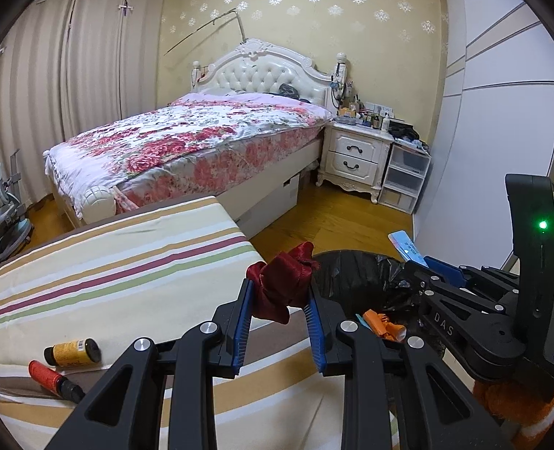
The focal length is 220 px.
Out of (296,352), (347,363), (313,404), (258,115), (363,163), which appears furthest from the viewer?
(363,163)

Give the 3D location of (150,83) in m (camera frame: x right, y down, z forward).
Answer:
(-1.720, -1.936, 2.240)

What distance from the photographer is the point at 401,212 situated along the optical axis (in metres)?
1.648

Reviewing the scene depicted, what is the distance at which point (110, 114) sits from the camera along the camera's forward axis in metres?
1.931

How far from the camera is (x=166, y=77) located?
240.3 cm

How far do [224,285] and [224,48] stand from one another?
2845mm

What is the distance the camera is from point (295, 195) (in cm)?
154.9

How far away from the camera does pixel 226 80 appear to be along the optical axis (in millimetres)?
2116

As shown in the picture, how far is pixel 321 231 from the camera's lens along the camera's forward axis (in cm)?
137.0

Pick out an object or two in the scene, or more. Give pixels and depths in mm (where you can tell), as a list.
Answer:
- striped tabletop (111, 261): 231 mm
- white nightstand (354, 154): 1592 mm
- small yellow-labelled bottle (72, 351)
- black cap (71, 391)
- crumpled dark red satin ribbon (282, 278): 105 mm
- orange scrap (384, 325): 315 mm

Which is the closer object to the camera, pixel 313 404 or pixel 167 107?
pixel 313 404

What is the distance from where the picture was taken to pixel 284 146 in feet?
3.825

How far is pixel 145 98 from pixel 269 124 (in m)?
2.484

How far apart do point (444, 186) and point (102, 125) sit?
10.876ft

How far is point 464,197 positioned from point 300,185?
120.9 centimetres

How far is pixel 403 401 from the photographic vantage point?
0.045m

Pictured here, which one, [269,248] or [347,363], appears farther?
[269,248]

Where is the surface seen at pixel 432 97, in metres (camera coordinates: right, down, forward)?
(1.359, -1.126, 1.358)
